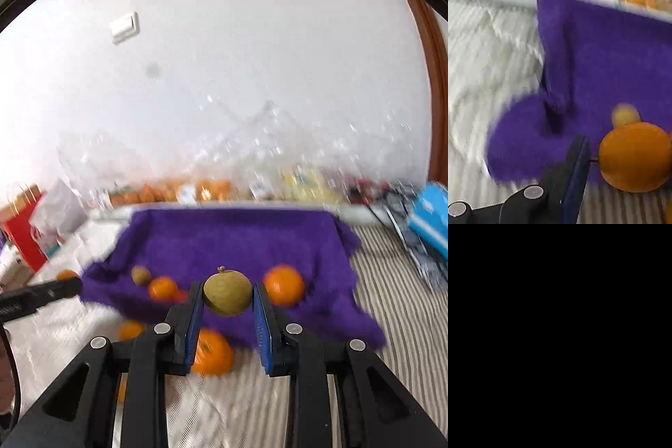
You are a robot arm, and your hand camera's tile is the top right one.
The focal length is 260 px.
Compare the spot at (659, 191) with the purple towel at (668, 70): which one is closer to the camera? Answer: The spot at (659, 191)
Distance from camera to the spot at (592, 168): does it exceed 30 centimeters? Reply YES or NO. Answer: NO
